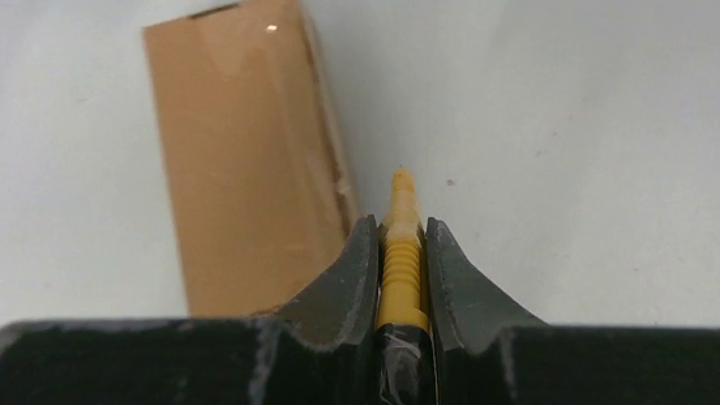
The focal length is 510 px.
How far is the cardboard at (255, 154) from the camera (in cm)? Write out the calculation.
True size ≈ 9.5 cm
Edge pixels: (166, 170), (339, 140)
Size in the image = √((339 - 166)² + (170 - 140)²) = 176 px
Depth = focal length × true size / size in the image = 510 × 9.5 / 176 = 27.5 cm
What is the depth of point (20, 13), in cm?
37.2
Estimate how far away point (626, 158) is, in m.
0.311
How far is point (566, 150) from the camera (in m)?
0.315
